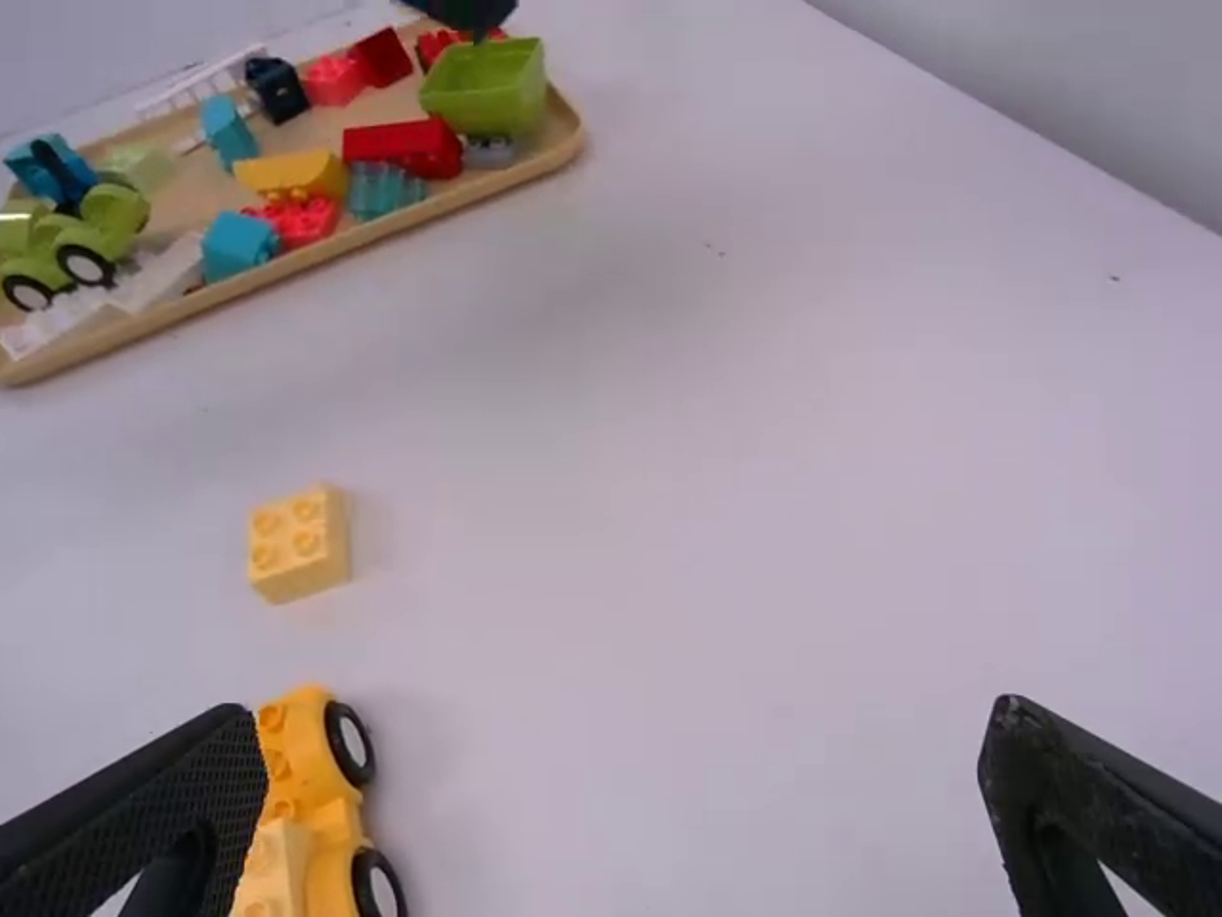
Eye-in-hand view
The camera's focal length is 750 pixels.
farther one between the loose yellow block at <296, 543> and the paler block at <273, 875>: loose yellow block
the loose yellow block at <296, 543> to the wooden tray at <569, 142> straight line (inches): 11
